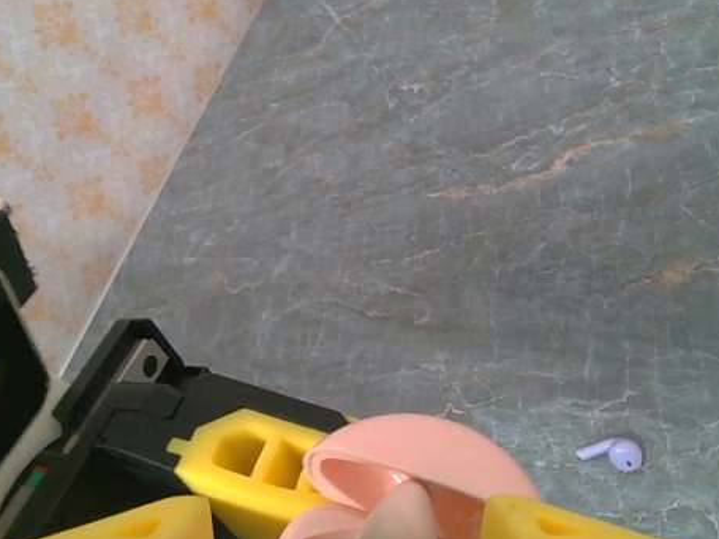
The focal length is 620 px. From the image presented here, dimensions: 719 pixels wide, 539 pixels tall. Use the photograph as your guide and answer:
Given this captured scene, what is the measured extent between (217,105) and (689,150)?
50.8cm

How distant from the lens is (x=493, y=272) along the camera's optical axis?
416 millimetres

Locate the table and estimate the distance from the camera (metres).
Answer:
[544,108], 0.452 metres

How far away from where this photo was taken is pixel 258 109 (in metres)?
0.66

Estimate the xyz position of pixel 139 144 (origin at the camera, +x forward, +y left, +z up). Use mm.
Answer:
(756, 270, 153)

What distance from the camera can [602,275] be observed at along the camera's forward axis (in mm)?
373

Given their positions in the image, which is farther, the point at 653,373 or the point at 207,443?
the point at 653,373

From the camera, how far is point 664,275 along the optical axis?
35.3 cm

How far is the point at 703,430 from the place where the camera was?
309mm

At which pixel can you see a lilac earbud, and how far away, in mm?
[613, 452], 317 mm

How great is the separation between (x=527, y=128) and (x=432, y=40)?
0.15 meters

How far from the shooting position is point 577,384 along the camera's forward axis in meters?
0.35

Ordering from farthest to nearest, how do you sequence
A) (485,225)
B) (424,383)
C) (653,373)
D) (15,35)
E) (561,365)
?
(15,35) → (485,225) → (424,383) → (561,365) → (653,373)

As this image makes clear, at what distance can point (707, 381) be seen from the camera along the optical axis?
0.32 metres

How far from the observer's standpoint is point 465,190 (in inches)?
18.07

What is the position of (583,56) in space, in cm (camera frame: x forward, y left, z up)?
(45.2, -16.2, 15.4)

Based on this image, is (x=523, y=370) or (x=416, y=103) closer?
(x=523, y=370)

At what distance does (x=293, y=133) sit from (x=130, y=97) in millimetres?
257

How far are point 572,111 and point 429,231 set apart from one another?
130mm
